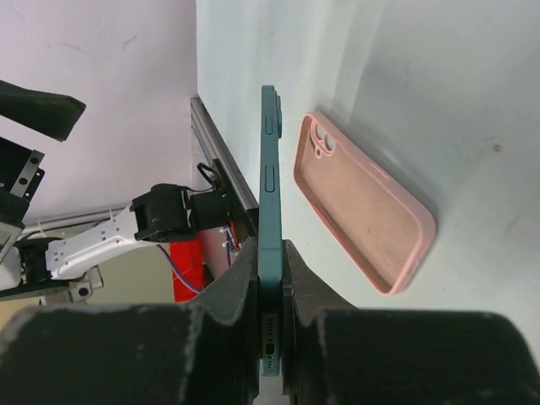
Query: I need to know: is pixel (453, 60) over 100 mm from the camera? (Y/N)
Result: Y
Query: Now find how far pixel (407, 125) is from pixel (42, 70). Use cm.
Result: 66.5 cm
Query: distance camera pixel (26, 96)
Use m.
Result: 0.239 m
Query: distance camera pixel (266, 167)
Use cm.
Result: 14.4 cm
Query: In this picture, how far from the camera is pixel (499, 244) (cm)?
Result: 16.1 cm
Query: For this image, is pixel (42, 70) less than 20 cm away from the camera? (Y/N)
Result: N
